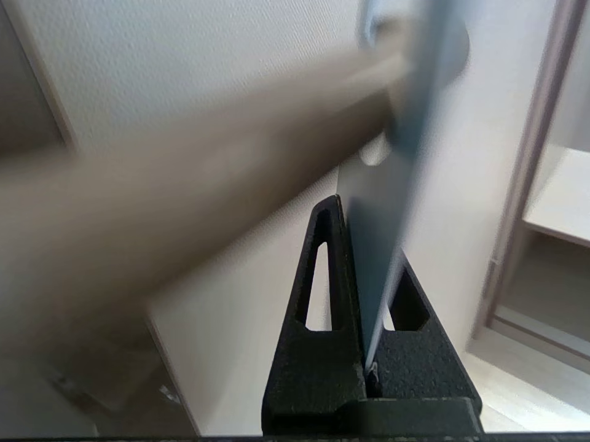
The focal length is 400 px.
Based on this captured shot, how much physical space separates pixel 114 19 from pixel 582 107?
138.9 centimetres

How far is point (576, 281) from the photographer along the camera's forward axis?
1.184 metres

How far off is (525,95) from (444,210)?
1.182ft

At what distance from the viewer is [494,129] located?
58.5 centimetres

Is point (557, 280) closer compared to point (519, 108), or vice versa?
point (519, 108)

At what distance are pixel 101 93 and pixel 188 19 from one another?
4.3 centimetres

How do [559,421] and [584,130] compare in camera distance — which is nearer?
[559,421]

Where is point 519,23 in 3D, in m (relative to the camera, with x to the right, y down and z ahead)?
(0.298, -0.263, 0.520)

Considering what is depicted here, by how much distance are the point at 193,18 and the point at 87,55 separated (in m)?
0.042

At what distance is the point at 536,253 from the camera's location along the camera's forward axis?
128.6 centimetres

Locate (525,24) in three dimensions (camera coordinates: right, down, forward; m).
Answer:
(0.324, -0.276, 0.549)

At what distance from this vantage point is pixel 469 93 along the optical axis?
0.439 m

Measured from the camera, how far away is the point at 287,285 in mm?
254

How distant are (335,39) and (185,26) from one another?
0.278 feet

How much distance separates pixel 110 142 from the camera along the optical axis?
13.7cm

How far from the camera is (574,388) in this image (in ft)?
3.212

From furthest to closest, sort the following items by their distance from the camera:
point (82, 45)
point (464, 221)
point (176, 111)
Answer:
point (464, 221) > point (176, 111) > point (82, 45)

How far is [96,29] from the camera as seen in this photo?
12.3cm

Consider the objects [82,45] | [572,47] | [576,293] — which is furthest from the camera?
[576,293]

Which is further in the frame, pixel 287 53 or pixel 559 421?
pixel 559 421

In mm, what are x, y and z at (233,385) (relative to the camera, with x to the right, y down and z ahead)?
(-36, 98, 236)

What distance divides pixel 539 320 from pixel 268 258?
114.0cm

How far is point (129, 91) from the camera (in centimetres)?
13.6
